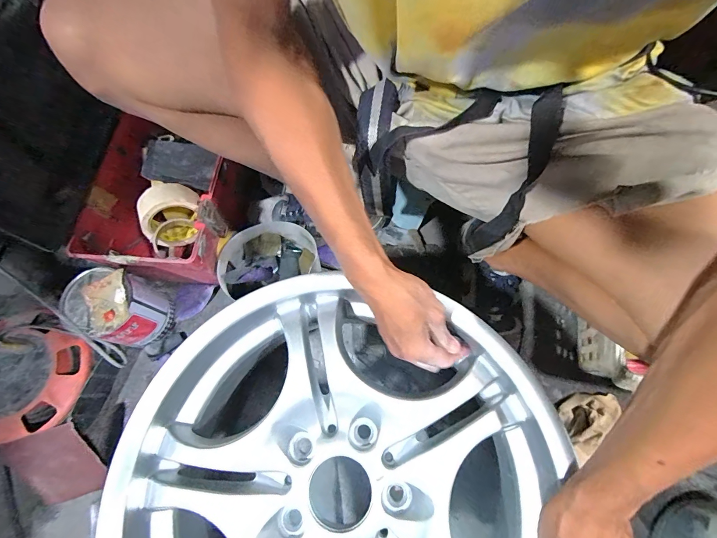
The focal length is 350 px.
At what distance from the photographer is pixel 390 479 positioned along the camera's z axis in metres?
0.365

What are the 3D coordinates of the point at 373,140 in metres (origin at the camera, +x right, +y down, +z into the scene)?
(0.016, -0.137, 0.368)

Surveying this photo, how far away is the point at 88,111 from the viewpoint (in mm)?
541

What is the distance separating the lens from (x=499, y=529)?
1.549ft

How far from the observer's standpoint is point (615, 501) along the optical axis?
0.256 meters

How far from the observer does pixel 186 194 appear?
56.0 centimetres

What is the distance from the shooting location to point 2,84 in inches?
16.65

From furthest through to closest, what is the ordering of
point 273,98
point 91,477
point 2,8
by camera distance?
1. point 91,477
2. point 2,8
3. point 273,98

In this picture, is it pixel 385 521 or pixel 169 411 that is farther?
pixel 169 411

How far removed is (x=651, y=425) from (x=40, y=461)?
28.21 inches

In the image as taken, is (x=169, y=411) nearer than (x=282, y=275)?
Yes

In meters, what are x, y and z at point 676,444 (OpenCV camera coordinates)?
(0.198, 0.109, 0.215)

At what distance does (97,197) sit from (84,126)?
0.111 m

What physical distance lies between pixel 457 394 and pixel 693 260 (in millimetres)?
227

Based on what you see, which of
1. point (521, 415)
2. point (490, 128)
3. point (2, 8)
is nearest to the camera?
point (490, 128)

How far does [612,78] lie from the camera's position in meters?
0.318

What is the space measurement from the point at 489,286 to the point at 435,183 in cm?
21.5

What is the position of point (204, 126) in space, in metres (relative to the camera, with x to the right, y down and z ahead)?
(-0.182, -0.168, 0.409)

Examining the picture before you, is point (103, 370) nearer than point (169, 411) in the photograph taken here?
No

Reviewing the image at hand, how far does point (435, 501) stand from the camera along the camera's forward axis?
341 millimetres

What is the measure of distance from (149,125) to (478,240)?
58.6cm

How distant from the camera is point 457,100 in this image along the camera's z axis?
1.084ft

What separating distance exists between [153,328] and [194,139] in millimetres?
325
